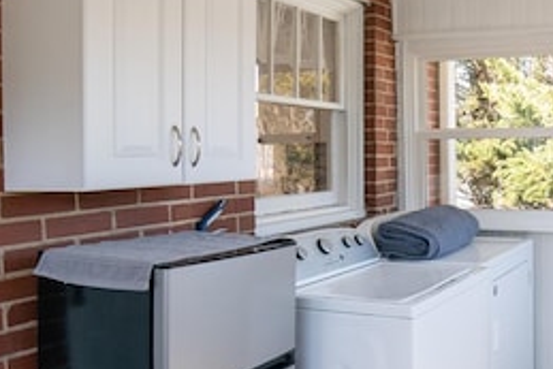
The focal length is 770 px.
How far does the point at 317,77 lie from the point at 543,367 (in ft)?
6.64

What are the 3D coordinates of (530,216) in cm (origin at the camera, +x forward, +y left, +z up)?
(414, -142, -17)

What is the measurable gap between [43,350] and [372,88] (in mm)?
2503

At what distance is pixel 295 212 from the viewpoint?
3709mm

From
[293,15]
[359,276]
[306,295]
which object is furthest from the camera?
[293,15]

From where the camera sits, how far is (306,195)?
3851 mm

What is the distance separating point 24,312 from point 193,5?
101cm

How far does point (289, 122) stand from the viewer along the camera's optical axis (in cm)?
371

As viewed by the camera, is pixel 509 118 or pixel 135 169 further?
pixel 509 118

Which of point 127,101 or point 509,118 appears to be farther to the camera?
point 509,118

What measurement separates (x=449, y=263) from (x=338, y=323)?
0.94 meters

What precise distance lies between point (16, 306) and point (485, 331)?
1758mm

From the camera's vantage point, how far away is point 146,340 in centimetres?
193

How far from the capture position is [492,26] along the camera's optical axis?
416 cm

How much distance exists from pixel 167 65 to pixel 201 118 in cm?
22

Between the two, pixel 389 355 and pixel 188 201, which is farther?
pixel 188 201

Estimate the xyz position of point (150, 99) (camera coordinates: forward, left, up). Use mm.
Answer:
(2295, 344, 235)

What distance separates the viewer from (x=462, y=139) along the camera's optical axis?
439cm

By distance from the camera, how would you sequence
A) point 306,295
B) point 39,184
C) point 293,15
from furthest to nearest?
point 293,15 → point 306,295 → point 39,184

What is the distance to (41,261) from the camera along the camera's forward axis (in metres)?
2.17

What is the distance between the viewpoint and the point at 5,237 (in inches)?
85.7

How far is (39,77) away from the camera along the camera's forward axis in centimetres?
214

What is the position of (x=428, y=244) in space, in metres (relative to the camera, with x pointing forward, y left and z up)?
(3.37, -0.68, -0.27)
